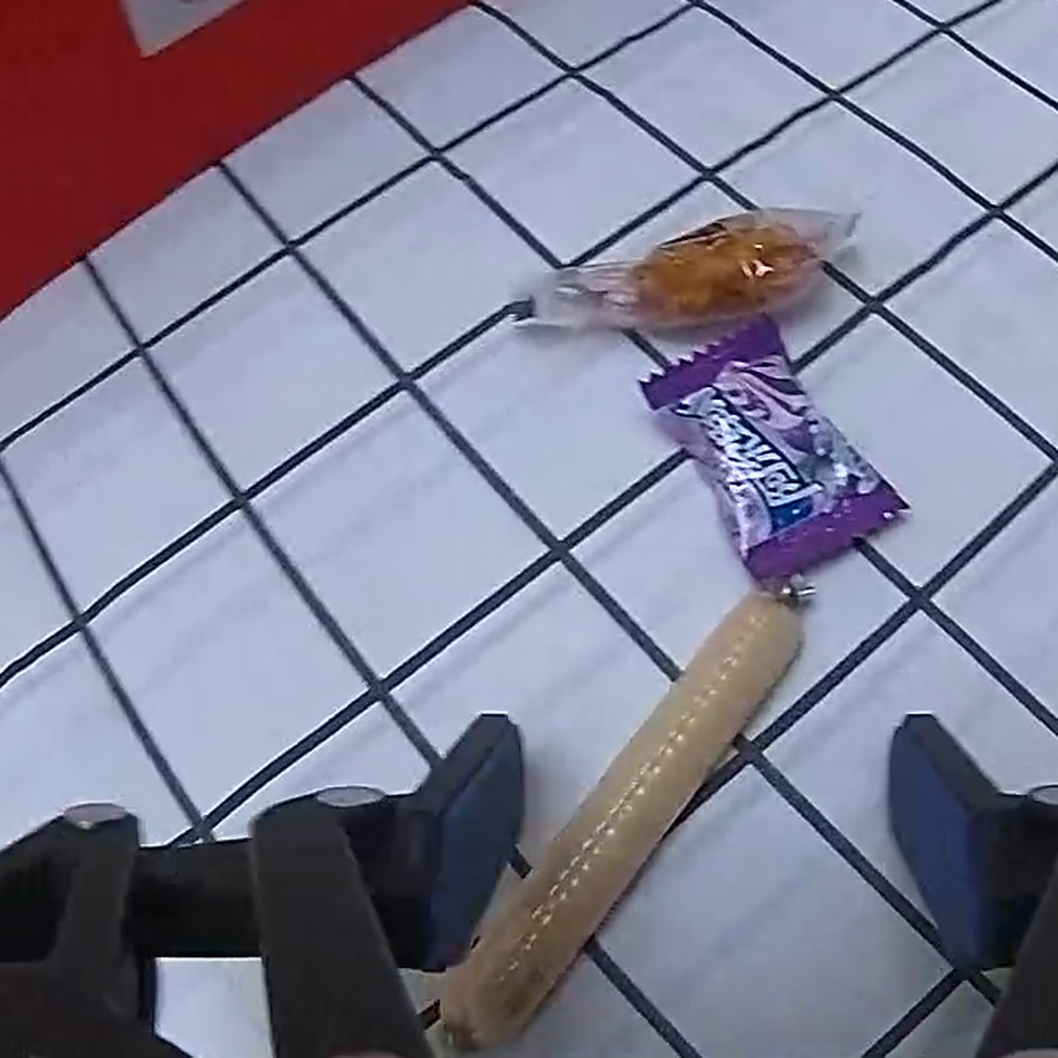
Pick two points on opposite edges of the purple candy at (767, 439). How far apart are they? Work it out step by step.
Real span ≈ 4.2 cm
Endpoints: (712, 346), (835, 552)
Span in the image = √((835 − 712)² + (552 − 346)²) = 240 px
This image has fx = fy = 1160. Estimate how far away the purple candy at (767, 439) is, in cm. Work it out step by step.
Depth = focal length × real span / span in the image = 1160 × 4.2 / 240 = 20.3 cm
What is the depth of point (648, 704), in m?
0.178
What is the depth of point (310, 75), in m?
0.246
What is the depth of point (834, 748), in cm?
17.4
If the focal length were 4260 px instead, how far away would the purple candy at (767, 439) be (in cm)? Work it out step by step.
Depth = focal length × real span / span in the image = 4260 × 4.2 / 240 = 74.5 cm
